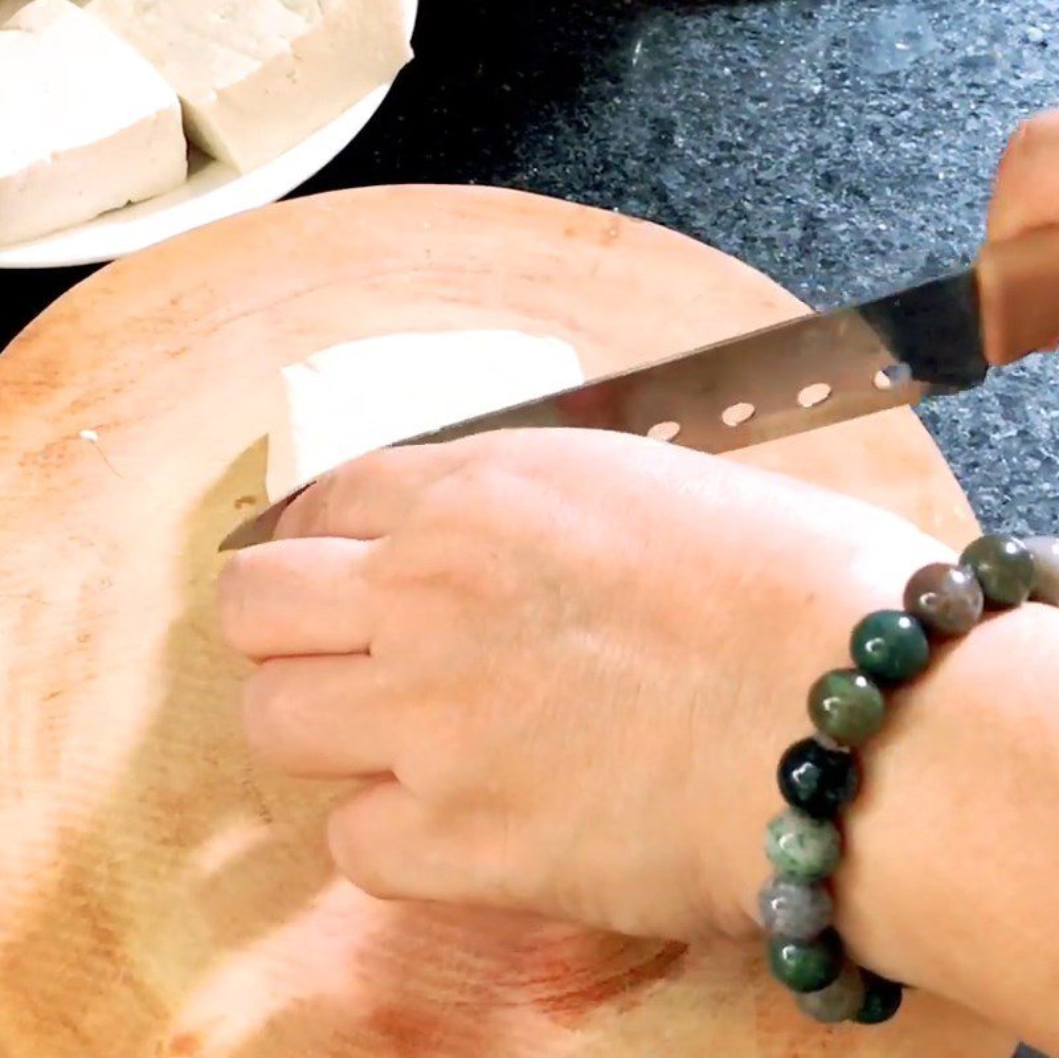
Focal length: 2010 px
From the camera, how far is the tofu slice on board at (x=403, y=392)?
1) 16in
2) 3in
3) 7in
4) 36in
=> 1
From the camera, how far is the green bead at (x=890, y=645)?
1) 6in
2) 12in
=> 2
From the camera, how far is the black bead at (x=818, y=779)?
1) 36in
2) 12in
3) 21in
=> 2
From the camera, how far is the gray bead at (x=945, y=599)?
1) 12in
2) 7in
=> 1
